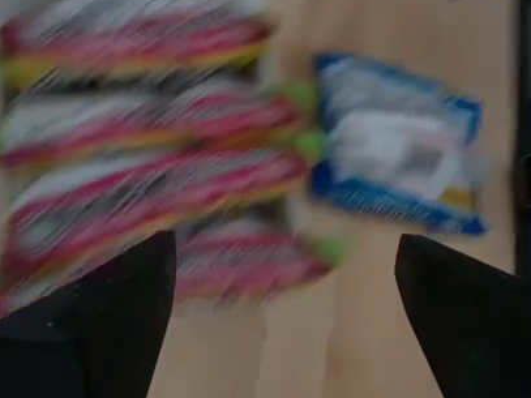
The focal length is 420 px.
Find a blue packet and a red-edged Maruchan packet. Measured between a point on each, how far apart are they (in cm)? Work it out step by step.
Blue packet: at (363, 85), depth ≈ 30.4 cm
Red-edged Maruchan packet: at (99, 202), depth ≈ 16.6 cm
Difference in the image plane ≈ 16.0 cm
Depth difference = 30.4 - 16.6 = 13.8 cm
Total distance = sqrt(difference in the image plane^2 + depth difference^2) = sqrt(16.0^2 + 13.8^2) = 21.1 cm
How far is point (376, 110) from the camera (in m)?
0.283
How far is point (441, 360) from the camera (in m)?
0.085
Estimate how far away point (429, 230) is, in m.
0.326
